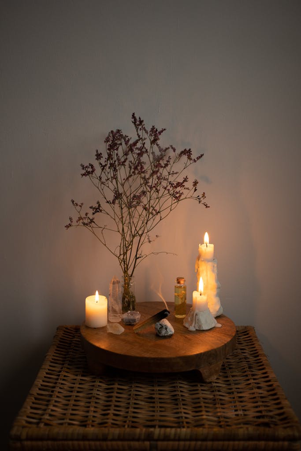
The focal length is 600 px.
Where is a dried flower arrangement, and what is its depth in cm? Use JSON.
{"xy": [135, 194], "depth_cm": 127.2}
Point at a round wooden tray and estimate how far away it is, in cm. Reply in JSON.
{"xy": [158, 346], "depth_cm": 108.5}
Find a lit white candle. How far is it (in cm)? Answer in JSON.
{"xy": [96, 311], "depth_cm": 115.7}
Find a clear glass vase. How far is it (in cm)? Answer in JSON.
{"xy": [128, 294], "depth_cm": 122.1}
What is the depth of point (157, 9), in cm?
125.9
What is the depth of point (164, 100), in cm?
127.4
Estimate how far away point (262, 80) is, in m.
1.275
